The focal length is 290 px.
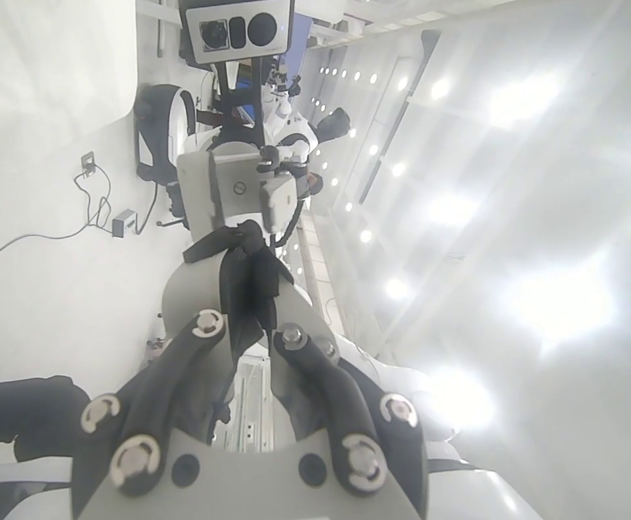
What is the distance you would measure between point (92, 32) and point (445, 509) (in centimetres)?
62.7

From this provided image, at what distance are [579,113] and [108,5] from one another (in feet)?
17.406

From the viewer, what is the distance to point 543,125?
14.777ft

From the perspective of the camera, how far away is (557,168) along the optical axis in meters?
4.287

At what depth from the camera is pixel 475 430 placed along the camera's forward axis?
15.010ft

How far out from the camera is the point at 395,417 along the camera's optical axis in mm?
75

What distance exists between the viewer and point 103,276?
5.784 feet

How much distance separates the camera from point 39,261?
1.111 metres

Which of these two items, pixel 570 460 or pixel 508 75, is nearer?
pixel 570 460

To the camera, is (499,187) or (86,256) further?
(499,187)

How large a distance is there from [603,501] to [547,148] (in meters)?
3.847

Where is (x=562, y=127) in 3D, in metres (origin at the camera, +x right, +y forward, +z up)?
(2.928, 4.338, 1.633)

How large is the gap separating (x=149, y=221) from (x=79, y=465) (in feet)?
9.381

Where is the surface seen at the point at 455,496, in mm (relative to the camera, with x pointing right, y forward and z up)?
(150, 371, -267)

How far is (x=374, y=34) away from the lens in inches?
260.12

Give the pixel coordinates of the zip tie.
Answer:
(246, 273)

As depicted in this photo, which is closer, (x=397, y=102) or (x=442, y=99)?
(x=442, y=99)

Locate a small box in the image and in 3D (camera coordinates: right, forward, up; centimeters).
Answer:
(121, 222), at (-130.8, 175.3, 24.8)

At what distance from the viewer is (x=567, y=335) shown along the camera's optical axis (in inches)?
153.59
